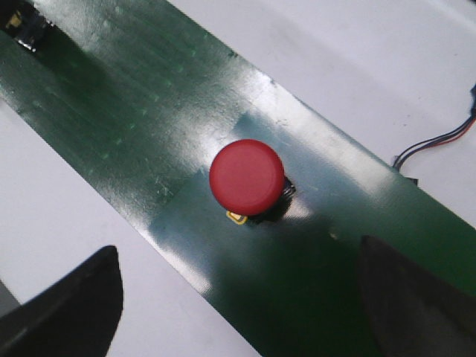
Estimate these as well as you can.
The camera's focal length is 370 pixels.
How should the TCP move, along its own three axes, to reach the red button @ (247,171) (centimetres)? 0.2 cm right, 1.2 cm up, 5.6 cm forward
